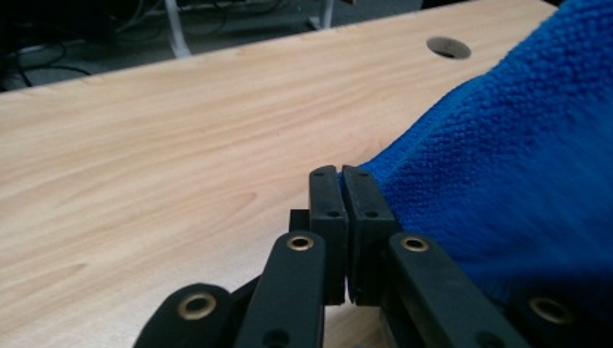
Which is the more distant of the spot at pixel x=372, y=298 and the spot at pixel x=271, y=195?

The spot at pixel x=271, y=195

Tell me whether the spot at pixel x=143, y=233 is closer to the camera than the spot at pixel x=327, y=39.

Yes

Quick one: depth of the spot at pixel x=130, y=331?

149 millimeters

